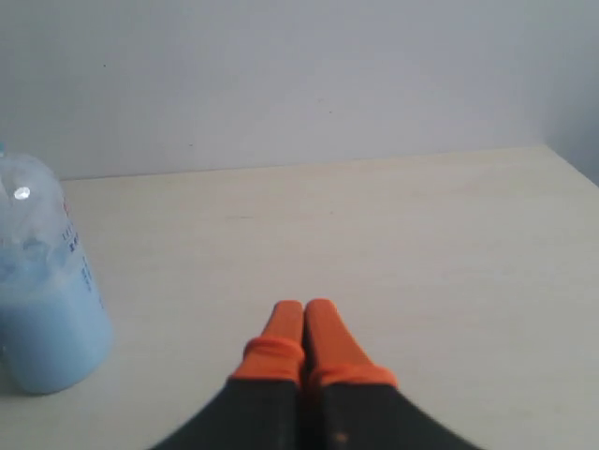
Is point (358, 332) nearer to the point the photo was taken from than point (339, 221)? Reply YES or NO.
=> YES
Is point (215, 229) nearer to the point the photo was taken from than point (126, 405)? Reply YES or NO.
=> NO
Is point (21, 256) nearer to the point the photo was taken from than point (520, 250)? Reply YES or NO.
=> YES
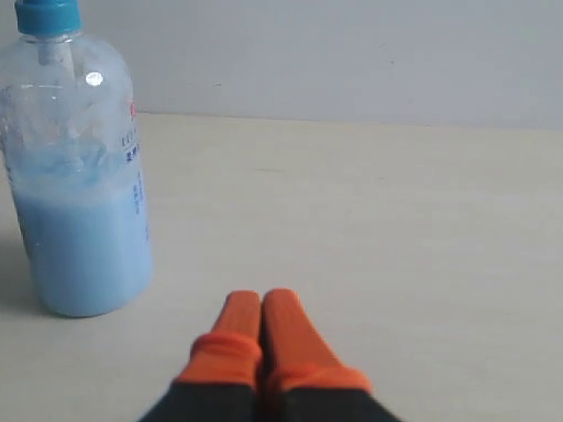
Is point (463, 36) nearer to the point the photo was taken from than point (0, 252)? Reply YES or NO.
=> NO
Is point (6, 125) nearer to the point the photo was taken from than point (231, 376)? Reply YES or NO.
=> NO
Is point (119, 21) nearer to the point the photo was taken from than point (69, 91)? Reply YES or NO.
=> NO
